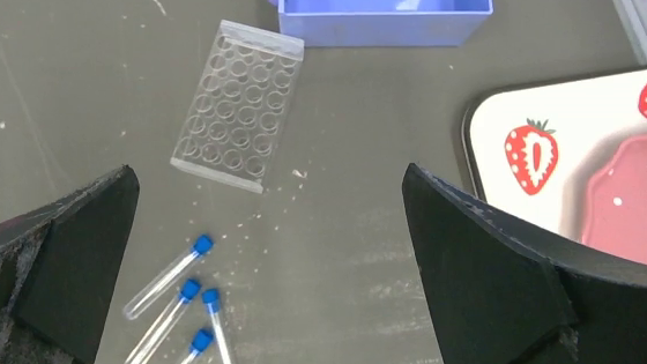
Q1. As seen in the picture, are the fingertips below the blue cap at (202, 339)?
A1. No.

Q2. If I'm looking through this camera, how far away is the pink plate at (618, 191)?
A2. About 36.7 cm.

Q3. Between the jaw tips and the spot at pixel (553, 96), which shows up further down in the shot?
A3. In the shot, the jaw tips appear further down.

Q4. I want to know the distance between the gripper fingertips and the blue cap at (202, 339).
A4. 25.8 cm away.

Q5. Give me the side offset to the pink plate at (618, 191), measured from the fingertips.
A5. My estimate is 28.1 cm to the right.

